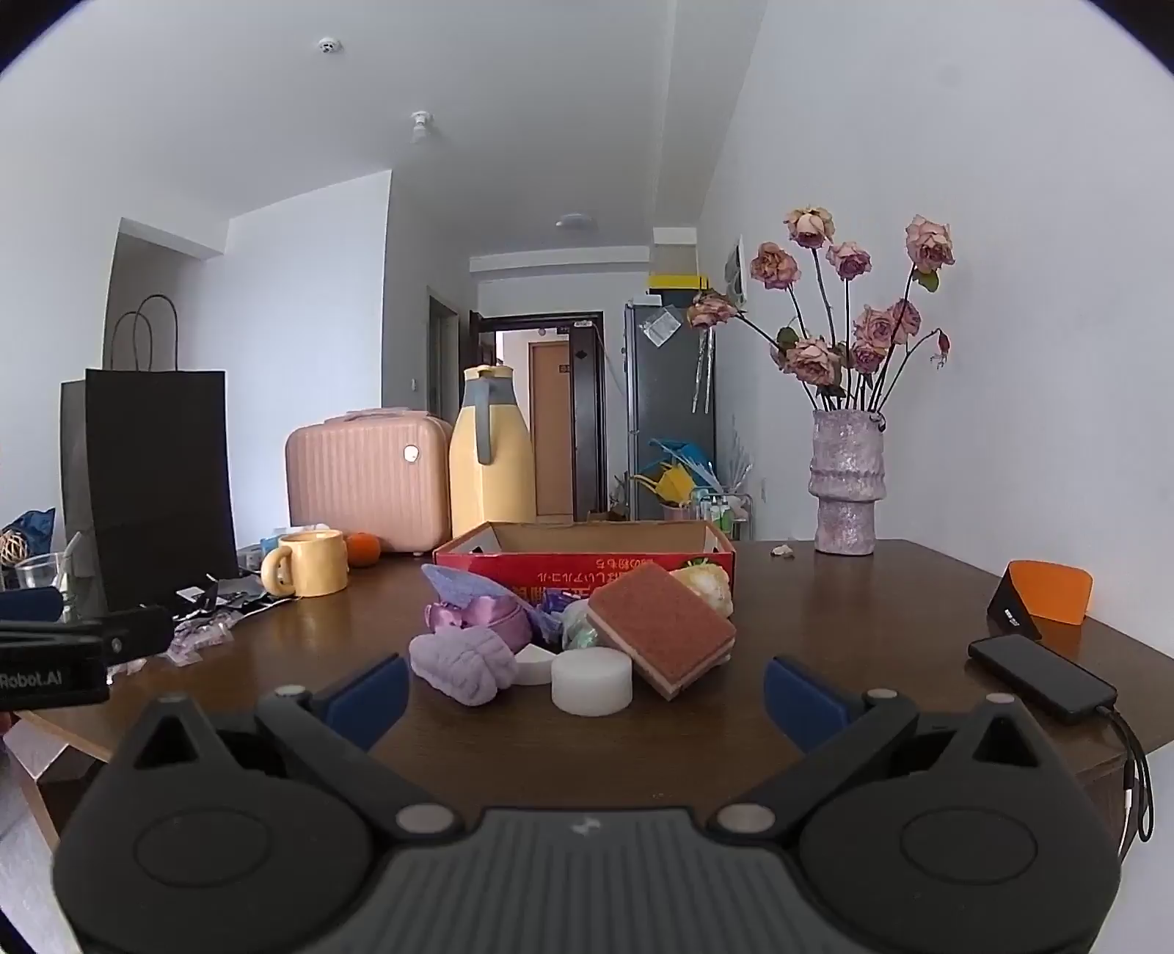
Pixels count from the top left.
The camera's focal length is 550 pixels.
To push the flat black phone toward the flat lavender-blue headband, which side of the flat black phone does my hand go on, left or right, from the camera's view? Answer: Right
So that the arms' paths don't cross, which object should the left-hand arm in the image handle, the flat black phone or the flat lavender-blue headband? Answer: The flat lavender-blue headband
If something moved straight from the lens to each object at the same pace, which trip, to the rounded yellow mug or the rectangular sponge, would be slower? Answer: The rounded yellow mug
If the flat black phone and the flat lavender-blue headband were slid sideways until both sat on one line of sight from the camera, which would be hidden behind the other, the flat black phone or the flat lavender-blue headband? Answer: The flat lavender-blue headband
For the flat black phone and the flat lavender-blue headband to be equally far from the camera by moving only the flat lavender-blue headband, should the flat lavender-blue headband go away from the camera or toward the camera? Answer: Toward the camera
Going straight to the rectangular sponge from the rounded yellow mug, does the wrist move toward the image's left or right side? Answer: Right
